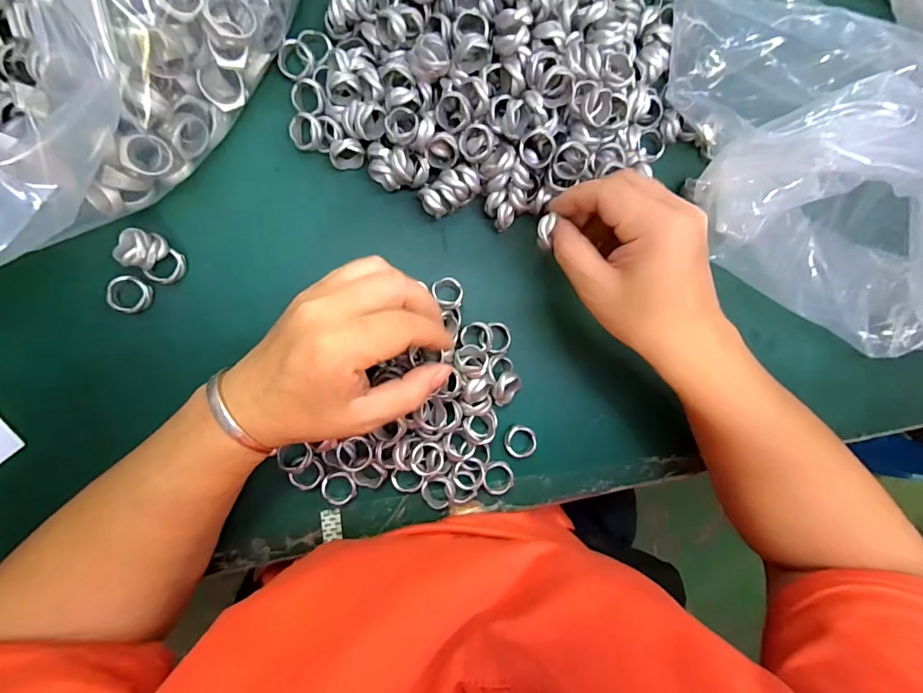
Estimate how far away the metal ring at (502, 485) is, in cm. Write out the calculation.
Endpoints: (498, 460), (498, 495)
Actual size ≈ 2.4 cm
Size in the image = 495 - 460 = 35 px
Focal length ≈ 440 px
Distance from the camera = focal length × actual size / size in the image = 440 × 2.4 / 35 = 30.2 cm
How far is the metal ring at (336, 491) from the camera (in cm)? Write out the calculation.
Endpoints: (320, 488), (357, 488)
Actual size ≈ 2.5 cm
Size in the image = 357 - 320 = 37 px
Distance from the camera = focal length × actual size / size in the image = 440 × 2.5 / 37 = 29.7 cm
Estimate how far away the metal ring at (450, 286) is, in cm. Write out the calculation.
Endpoints: (430, 291), (463, 291)
Actual size ≈ 2.2 cm
Size in the image = 463 - 430 = 33 px
Distance from the camera = focal length × actual size / size in the image = 440 × 2.2 / 33 = 29.3 cm
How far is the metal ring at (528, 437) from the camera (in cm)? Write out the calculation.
Endpoints: (503, 442), (537, 442)
Actual size ≈ 2.4 cm
Size in the image = 537 - 503 = 34 px
Distance from the camera = focal length × actual size / size in the image = 440 × 2.4 / 34 = 31.1 cm
